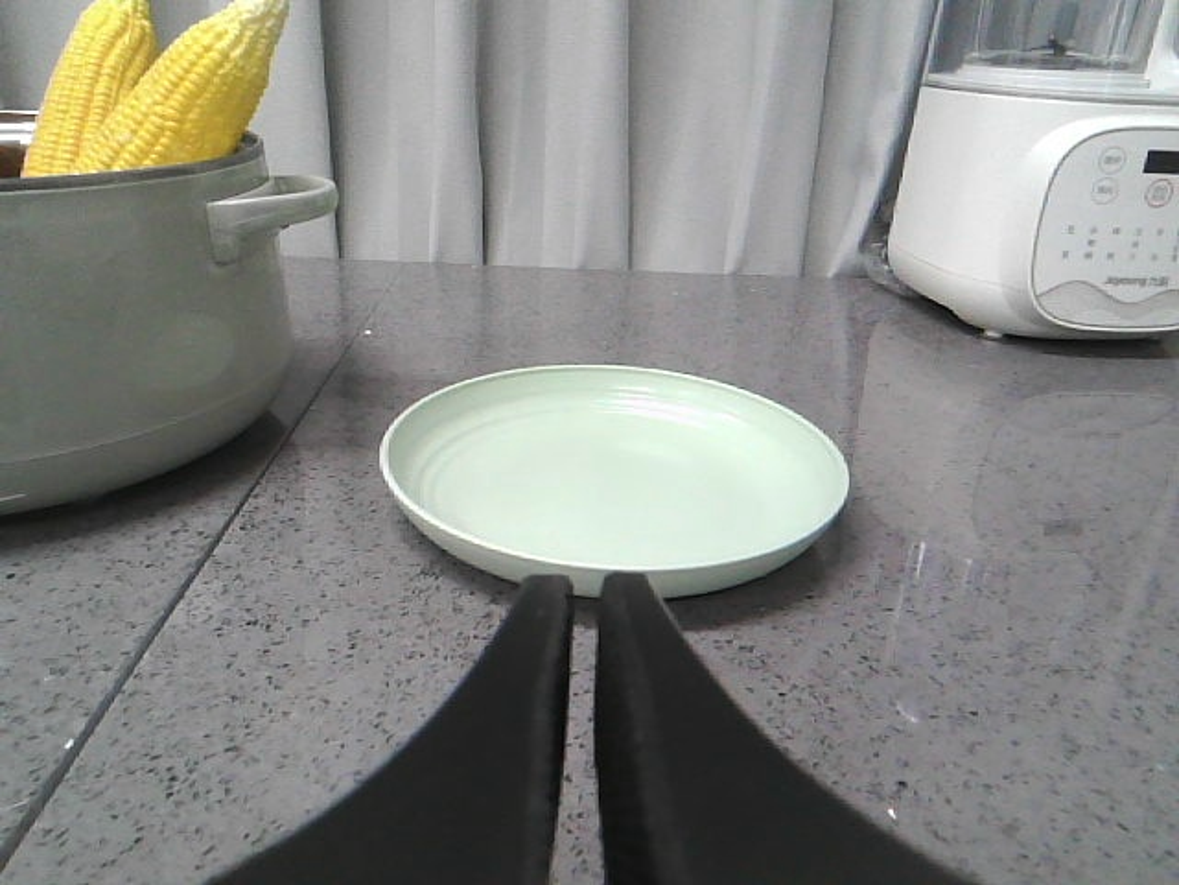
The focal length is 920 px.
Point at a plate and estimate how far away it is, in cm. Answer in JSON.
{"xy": [579, 471], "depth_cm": 41.9}
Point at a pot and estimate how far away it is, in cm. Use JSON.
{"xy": [144, 323], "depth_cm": 35.1}
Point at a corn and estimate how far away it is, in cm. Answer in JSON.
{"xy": [190, 109], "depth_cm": 38.3}
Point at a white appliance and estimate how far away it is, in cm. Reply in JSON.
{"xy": [1038, 211], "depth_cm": 58.9}
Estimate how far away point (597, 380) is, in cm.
48.1
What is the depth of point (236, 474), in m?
0.42
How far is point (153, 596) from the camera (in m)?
0.33
